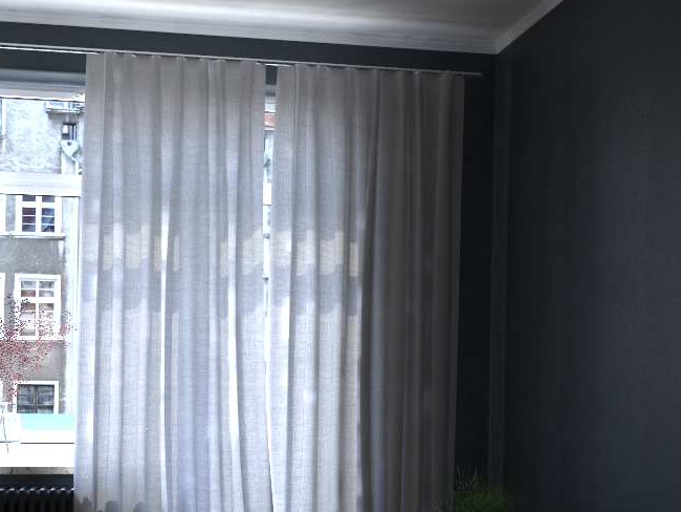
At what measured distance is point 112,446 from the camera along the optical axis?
424 cm

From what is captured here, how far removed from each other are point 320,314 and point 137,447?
3.48 ft

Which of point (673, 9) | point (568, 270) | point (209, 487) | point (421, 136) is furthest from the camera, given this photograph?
point (421, 136)

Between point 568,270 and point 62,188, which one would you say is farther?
point 62,188

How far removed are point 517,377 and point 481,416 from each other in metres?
0.42

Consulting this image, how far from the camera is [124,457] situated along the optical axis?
420 cm

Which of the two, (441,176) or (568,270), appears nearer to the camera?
(568,270)

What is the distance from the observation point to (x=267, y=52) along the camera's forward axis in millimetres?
4692

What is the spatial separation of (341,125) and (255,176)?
1.61 feet

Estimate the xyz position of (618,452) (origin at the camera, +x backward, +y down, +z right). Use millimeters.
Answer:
(-3431, 726, 1027)

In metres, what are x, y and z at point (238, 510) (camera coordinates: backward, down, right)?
(-4.31, 1.20, -0.48)

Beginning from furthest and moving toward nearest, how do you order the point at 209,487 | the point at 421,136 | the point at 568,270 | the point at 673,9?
the point at 421,136 > the point at 209,487 > the point at 568,270 > the point at 673,9

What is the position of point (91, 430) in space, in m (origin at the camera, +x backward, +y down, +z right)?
(-4.22, 0.81, -1.15)

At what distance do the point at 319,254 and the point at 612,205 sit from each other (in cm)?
144

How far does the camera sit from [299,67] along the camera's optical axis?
4.49m

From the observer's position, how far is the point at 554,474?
396 centimetres

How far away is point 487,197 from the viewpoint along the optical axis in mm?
4850

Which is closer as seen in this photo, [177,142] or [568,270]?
[568,270]

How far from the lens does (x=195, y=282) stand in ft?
14.2

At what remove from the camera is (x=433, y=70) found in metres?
4.65

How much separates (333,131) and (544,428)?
1709mm

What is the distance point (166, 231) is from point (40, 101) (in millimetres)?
1003

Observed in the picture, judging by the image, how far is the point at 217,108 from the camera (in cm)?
443
